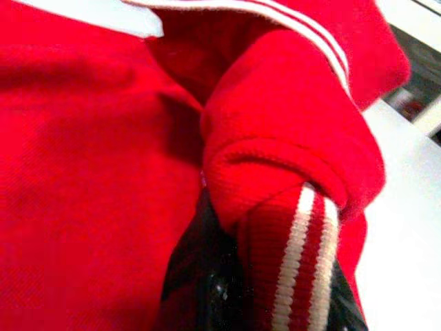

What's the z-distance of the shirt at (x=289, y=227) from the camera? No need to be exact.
2 inches

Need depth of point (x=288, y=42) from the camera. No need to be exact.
3 inches

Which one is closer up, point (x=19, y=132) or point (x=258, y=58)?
point (x=258, y=58)

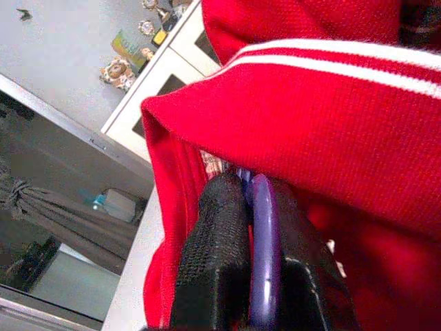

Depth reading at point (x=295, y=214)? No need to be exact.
3 inches

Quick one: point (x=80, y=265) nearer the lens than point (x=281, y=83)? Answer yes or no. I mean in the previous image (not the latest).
no

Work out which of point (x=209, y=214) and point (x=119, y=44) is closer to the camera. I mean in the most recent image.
point (x=209, y=214)

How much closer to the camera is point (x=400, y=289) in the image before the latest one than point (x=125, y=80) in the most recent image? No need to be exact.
36 inches

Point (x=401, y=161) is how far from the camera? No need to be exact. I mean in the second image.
3 inches

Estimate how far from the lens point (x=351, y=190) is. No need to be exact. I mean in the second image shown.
3 inches

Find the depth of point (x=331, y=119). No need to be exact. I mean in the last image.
3 inches

